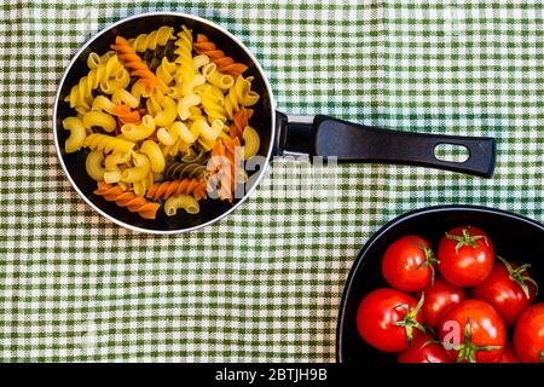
Quick one: is the red tomato at (x=389, y=319) under 30 millimetres wide? (yes/no)
No

how wide would u say the yellow pasta at (x=108, y=143) is
(in millimetres)
12 millimetres

How wide is the pan rim at (x=200, y=21), so I know how far to open the claw in millimetres?
155 millimetres

What is the real-world size of the frying pan at (x=267, y=128) at its longest in millimetres?
307 millimetres

Compute the real length of the yellow pasta at (x=108, y=143). (in millimetres)
34 millimetres

Along the viewing direction, how far away is the yellow pasta at (x=108, y=143) in millimetres?
886 millimetres

